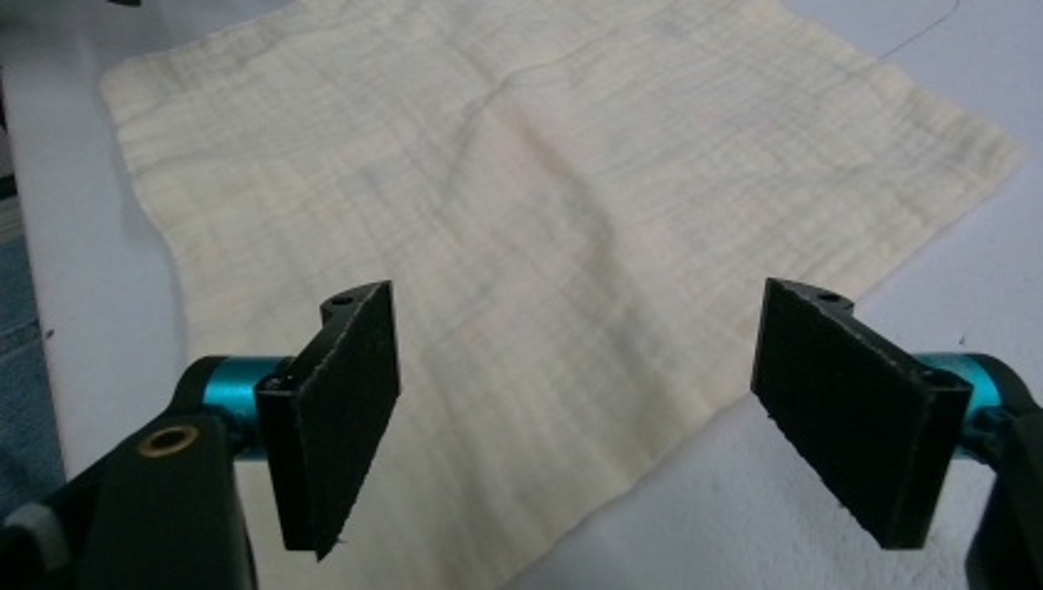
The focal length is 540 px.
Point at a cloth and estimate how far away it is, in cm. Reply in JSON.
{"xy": [581, 161], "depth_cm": 20.1}
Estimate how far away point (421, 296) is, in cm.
16.8
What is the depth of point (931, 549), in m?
0.119
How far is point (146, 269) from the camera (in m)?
0.184
